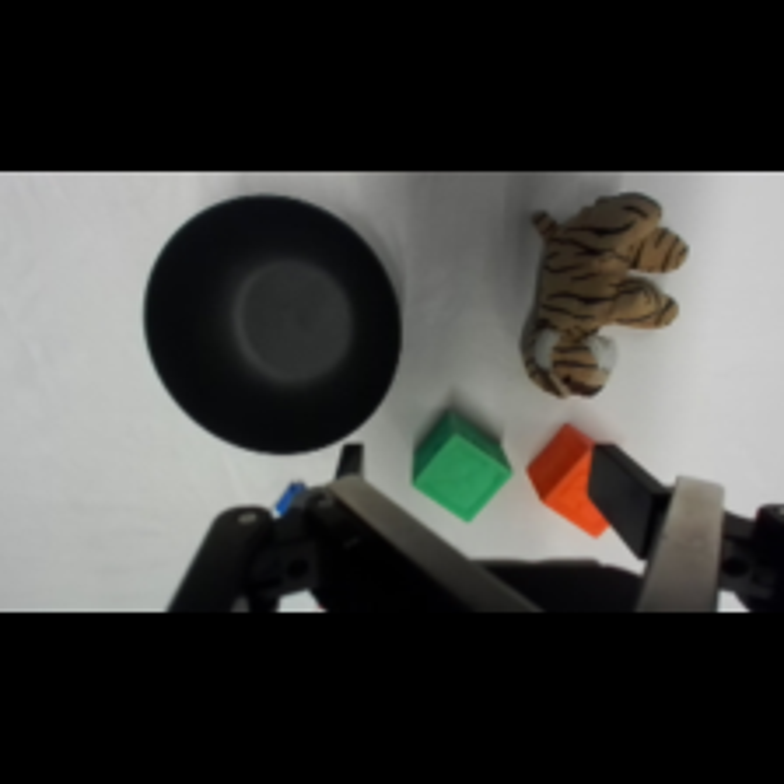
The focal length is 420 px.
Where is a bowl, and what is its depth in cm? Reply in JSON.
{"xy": [271, 320], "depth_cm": 33.7}
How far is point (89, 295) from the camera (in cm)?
34.0
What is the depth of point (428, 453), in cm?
32.7
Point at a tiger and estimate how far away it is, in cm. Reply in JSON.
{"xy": [596, 288], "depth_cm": 26.1}
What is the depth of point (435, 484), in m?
0.317
